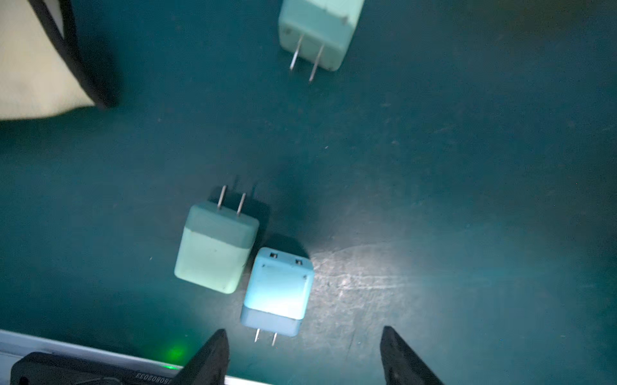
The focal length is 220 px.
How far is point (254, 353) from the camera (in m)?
0.177
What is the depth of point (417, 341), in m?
0.181
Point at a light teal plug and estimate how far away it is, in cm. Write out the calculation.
Pixel: (318, 24)
Opposite edges: (280, 41), (350, 41)
Size in pixels = 350 − 280 = 70 px
Real size ≈ 4.1 cm
Distance = focal length × real size / size in pixels = 220 × 4.1 / 70 = 12.9 cm
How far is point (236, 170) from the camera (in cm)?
15.3
